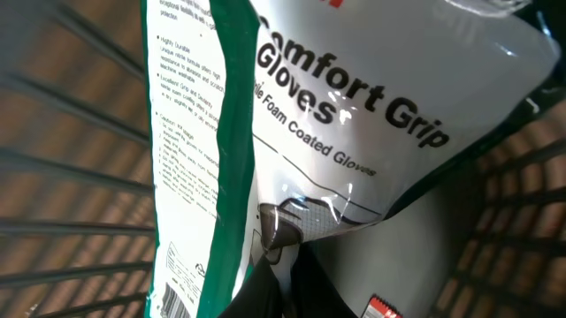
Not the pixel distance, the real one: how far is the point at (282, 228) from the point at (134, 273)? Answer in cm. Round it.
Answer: 25 cm.
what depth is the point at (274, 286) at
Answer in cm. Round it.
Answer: 7 cm.
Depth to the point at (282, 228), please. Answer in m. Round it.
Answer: 0.07 m.
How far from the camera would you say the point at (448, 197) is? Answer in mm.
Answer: 259 mm.
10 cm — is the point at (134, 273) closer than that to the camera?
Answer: No.
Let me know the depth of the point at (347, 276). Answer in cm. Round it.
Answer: 26 cm.
